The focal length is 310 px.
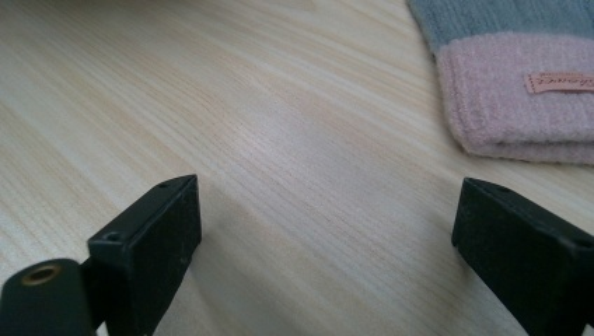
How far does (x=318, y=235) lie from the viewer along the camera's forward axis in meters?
0.10

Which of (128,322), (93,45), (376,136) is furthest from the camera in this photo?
(93,45)

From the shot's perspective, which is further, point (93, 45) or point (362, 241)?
point (93, 45)

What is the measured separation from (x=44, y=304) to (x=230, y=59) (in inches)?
4.67

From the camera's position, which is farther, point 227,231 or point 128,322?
point 227,231

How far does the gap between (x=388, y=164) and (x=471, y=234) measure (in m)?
0.04

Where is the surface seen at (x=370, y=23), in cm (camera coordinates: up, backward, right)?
(7.3, -15.3, 3.7)

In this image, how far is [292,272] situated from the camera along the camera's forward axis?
9.6 cm

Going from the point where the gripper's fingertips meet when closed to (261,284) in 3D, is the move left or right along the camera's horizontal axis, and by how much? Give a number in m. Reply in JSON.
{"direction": "left", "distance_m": 0.020}

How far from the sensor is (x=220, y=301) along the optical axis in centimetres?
9.2

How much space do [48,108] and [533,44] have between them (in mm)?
200

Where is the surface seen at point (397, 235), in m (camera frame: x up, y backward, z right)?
(-0.023, -0.102, 0.034)

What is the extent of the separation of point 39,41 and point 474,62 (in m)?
0.20

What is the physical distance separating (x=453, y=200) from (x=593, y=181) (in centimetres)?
5.4

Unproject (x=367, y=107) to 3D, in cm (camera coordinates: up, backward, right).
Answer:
(2.5, -12.8, 3.0)

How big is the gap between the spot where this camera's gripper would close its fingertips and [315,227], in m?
0.02

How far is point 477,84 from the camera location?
112 millimetres

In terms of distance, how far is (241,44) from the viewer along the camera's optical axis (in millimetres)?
146

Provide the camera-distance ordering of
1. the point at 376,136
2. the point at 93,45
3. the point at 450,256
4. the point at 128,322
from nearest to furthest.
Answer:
the point at 128,322, the point at 450,256, the point at 376,136, the point at 93,45

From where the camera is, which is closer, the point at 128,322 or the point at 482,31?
the point at 128,322

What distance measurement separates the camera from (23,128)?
0.402 feet

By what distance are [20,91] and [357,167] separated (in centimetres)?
14.8

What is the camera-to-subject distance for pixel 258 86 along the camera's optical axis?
0.13m

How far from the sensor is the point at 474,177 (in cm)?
11.3

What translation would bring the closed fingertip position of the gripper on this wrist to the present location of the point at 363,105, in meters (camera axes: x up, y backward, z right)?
(0.033, -0.016, 0.019)

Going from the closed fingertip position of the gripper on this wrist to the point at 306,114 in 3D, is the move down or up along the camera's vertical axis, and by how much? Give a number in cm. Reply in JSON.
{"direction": "up", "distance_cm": 2.9}

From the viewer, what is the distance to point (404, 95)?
13.1 cm
